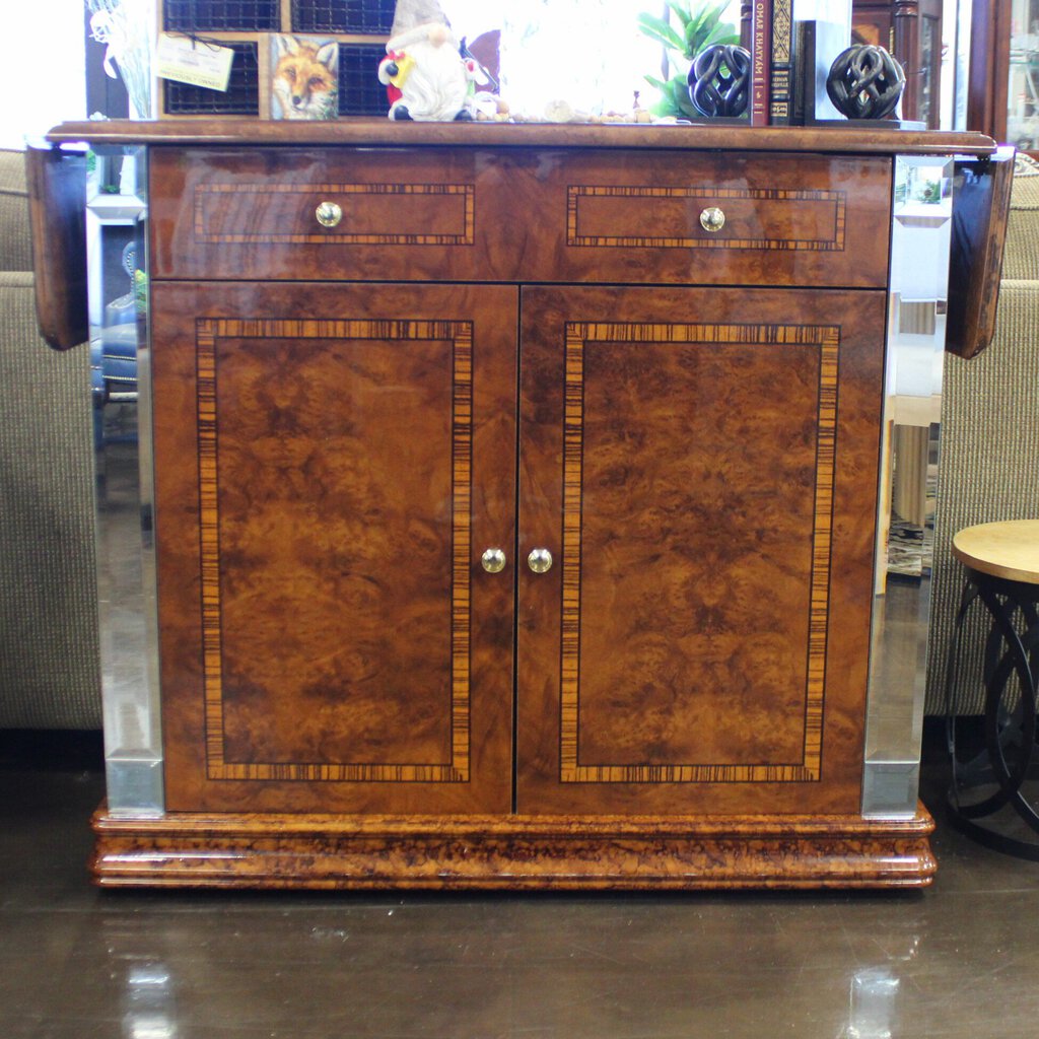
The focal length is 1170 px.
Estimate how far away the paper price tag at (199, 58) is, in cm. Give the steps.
Opposite edges: (156, 54), (231, 70)
True size ≈ 9.7 cm
Apparent size = √((231 - 156)² + (70 - 54)²) = 77 px
Depth = focal length × true size / apparent size = 1170 × 9.7 / 77 = 147.4 cm
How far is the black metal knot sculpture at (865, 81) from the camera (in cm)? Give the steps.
Opposite edges: (825, 81), (905, 81)
True size ≈ 9.8 cm
Apparent size = 905 - 825 = 80 px
Depth = focal length × true size / apparent size = 1170 × 9.8 / 80 = 143.3 cm
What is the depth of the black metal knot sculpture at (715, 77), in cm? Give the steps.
Opposite edges: (718, 44), (718, 119)
True size ≈ 9.9 cm
Apparent size = 119 - 44 = 75 px
Depth = focal length × true size / apparent size = 1170 × 9.9 / 75 = 154.4 cm
